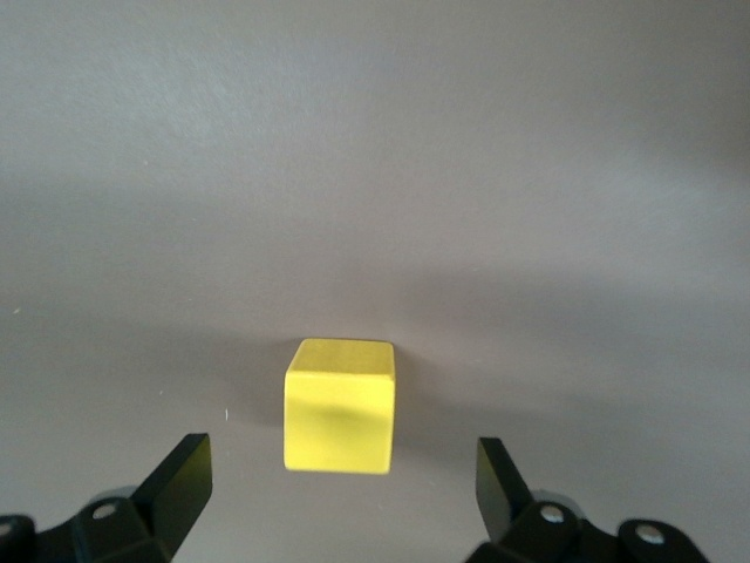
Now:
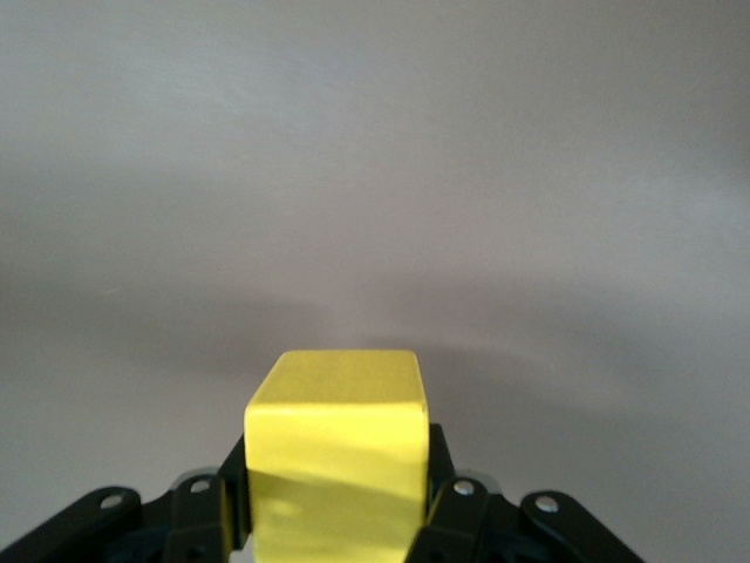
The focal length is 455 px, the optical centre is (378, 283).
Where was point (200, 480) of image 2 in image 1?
on the gripper
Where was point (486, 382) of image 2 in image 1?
[413, 386]
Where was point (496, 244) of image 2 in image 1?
[409, 240]
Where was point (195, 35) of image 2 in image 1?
[70, 37]
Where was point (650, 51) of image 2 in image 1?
[549, 29]
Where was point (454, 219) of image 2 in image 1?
[363, 217]
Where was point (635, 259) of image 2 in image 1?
[555, 247]
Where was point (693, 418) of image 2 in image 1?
[629, 407]
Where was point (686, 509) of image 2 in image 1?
[630, 502]
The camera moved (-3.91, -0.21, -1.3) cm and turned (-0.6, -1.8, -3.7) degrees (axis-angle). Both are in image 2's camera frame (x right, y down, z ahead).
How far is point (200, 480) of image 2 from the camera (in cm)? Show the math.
Same point in image 1: it moves with the camera, so can't triangulate
Estimated depth ~ 11.9 cm
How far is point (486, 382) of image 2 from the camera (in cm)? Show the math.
Same point in image 1: (413, 386)
Lens distortion: small
Corrected for the turn = (413, 386) rotated by (0.6, 1.8, 3.7) degrees = (421, 384)
Disparity in x = 421 - 486 = -65 px
Pixels from centre = 421 - 378 = 43 px
Depth = (focal length * move right - pixels from centre * move ahead) / disparity = (455 * (-3.91) - 43 * (-1.3)) / (-65) = (-1779.05 - (-55.9)) / (-65) = -1723.15 / (-65) = 26.5 cm
